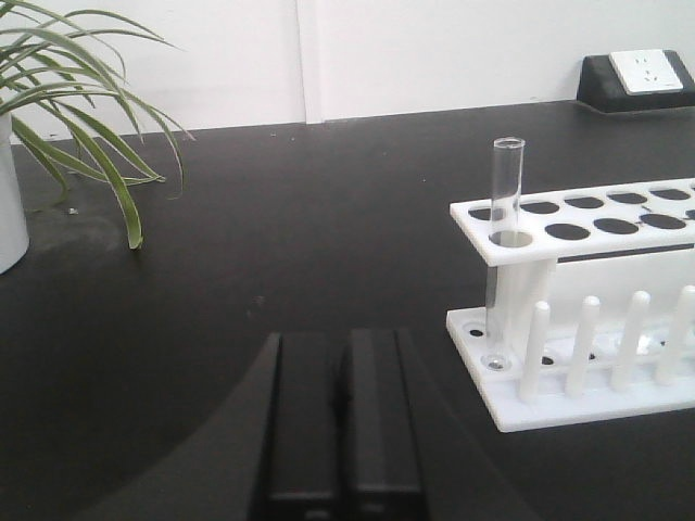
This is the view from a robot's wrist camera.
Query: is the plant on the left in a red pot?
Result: No, the pot is white.
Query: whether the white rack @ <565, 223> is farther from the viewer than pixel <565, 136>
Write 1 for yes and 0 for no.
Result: 0
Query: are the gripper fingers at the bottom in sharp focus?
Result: No, they're blurry.
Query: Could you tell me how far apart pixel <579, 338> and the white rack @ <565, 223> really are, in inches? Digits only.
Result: 2.6
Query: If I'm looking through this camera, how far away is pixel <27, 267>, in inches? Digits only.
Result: 19.0
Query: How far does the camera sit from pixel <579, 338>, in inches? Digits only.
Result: 11.5
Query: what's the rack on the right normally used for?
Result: Holding test tubes upright.
